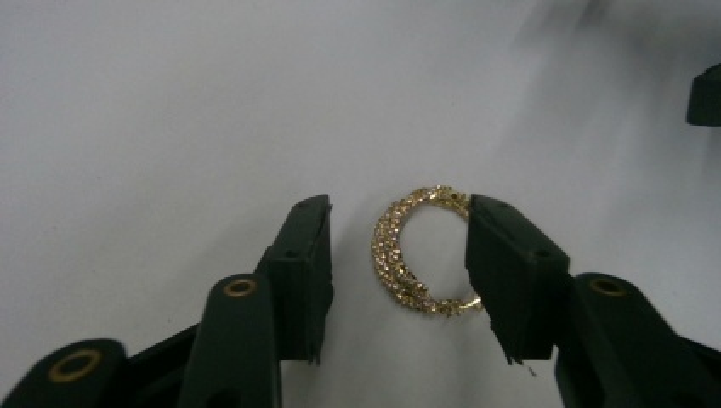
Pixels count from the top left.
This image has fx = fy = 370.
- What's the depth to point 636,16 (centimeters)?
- About 20.1 cm.
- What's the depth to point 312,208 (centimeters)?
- About 9.4 cm.
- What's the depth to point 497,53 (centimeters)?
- About 17.8 cm.
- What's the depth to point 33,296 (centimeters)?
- About 11.1 cm.
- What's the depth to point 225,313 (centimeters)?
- About 6.2 cm.
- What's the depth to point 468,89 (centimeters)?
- About 16.5 cm.
